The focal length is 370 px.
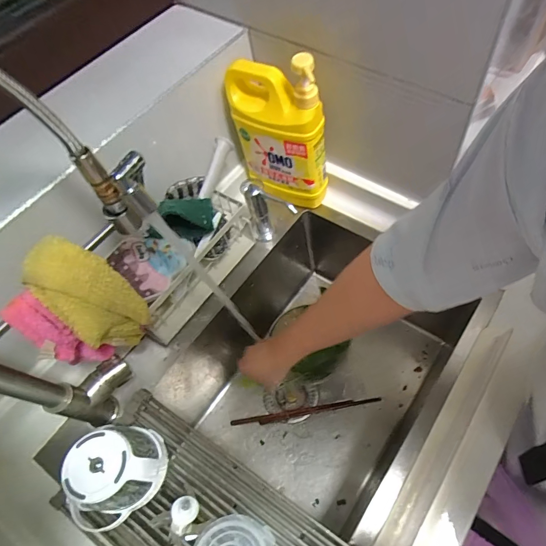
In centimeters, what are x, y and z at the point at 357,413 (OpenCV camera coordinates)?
(16.7, 27.6, 67.3)

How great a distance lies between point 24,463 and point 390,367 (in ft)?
2.007

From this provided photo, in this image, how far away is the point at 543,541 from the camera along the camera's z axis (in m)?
0.440

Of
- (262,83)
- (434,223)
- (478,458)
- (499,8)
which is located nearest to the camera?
(434,223)

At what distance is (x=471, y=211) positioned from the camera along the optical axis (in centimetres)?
27.4

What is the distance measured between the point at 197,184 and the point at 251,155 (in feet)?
0.369

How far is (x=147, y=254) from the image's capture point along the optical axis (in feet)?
1.766

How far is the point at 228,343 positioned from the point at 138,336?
26.7cm

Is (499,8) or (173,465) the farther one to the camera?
(173,465)

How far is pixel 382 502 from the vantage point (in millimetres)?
425

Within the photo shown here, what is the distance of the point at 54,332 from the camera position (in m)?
0.409

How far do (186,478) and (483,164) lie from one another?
491 millimetres

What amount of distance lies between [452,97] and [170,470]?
1.952 feet

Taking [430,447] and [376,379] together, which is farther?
[376,379]

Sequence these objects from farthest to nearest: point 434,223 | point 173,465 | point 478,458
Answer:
point 173,465 > point 478,458 > point 434,223

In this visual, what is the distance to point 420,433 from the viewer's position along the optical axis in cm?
45.9

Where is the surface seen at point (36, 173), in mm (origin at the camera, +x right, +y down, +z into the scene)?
(-277, -114, 497)

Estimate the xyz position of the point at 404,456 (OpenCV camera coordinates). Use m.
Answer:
(0.176, 0.247, 0.448)

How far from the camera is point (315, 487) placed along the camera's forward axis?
617mm

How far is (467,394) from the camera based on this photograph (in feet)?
1.534

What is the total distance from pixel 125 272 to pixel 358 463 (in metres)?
0.504

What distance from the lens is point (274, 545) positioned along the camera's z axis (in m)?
0.411

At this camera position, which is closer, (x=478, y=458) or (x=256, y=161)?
(x=478, y=458)
